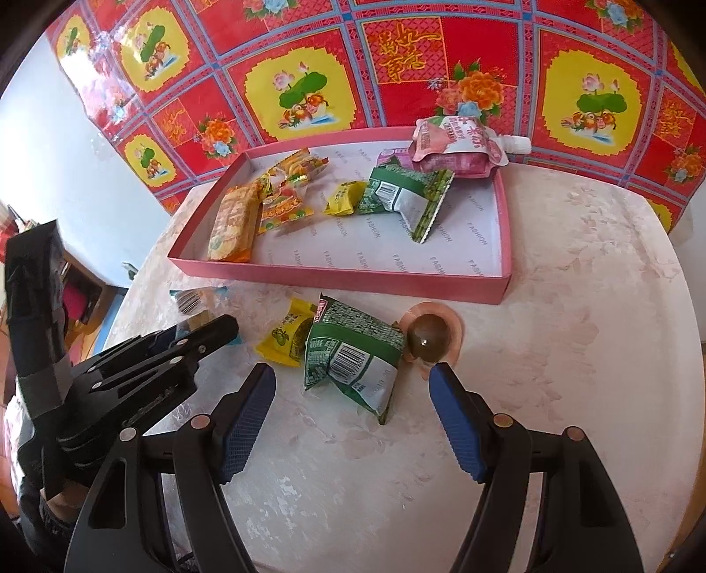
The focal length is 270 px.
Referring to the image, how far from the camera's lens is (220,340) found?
15.8 centimetres

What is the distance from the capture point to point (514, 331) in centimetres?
14.2

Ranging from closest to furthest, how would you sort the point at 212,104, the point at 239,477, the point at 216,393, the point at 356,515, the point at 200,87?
the point at 356,515 → the point at 239,477 → the point at 216,393 → the point at 200,87 → the point at 212,104

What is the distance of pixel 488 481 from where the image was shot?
5.2 centimetres

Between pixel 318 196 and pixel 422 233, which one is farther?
pixel 318 196

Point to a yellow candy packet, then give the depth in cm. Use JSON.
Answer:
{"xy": [287, 337], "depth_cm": 15.8}

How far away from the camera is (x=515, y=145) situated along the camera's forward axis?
0.164m

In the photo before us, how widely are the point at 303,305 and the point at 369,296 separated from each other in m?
0.043

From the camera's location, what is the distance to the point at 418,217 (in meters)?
0.181

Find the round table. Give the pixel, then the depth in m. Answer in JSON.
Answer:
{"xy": [573, 308], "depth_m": 0.135}

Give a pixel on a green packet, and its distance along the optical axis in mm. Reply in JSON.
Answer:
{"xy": [353, 357], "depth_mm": 127}

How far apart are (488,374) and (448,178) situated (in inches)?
5.21

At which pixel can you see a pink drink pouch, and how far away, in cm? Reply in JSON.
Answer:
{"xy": [459, 145], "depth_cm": 16.3}

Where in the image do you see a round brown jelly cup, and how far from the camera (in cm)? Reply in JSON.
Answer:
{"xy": [430, 337], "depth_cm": 14.1}

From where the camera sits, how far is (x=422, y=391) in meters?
0.139

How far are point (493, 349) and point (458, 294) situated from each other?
3.9 centimetres

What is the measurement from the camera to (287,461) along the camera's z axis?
135mm

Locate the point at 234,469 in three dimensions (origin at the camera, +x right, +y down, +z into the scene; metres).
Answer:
(-0.036, 0.052, 0.063)

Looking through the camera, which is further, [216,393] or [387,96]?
[387,96]

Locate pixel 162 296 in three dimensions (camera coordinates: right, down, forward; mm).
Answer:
(-205, 2, 237)

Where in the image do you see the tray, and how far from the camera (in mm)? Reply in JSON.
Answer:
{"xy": [344, 277], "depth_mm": 164}

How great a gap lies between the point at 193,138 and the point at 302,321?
30.9 cm

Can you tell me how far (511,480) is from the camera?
0.155 feet
